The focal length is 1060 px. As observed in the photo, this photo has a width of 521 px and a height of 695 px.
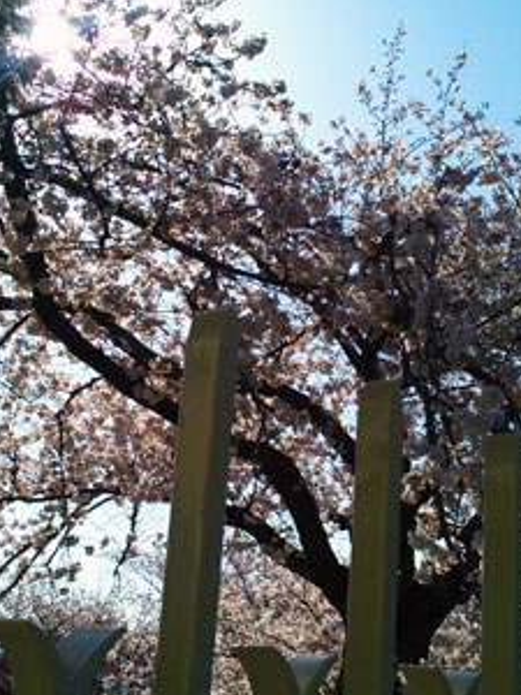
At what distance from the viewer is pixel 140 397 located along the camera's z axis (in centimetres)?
727

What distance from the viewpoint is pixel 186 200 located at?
278 inches

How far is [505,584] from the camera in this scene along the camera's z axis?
1373 millimetres

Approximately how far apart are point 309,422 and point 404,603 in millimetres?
1629

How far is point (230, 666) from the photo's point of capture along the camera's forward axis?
1518cm

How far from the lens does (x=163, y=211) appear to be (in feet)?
22.2

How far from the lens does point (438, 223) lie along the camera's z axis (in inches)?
286

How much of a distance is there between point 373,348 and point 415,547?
144cm

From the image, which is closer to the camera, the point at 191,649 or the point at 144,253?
the point at 191,649

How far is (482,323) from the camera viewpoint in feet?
23.4

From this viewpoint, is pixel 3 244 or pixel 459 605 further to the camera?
pixel 459 605

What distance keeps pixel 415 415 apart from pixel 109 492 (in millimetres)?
3217

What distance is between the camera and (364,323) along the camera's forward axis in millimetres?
7141

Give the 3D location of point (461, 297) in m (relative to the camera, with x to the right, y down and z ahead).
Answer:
(1.33, -0.33, 6.99)

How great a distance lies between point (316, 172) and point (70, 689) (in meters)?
7.18

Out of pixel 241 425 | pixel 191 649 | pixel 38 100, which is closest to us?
pixel 191 649

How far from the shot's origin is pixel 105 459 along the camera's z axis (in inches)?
389

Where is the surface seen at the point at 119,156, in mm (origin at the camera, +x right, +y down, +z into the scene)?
(-925, -1252, 6979)

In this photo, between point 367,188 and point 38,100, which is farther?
point 367,188

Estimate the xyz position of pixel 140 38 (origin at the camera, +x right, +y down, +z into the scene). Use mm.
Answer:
(-809, -2079, 7171)

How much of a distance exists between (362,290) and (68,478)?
12.2 ft

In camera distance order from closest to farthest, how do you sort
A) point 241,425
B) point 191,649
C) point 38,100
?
point 191,649 → point 38,100 → point 241,425

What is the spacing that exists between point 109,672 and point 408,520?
10873 mm
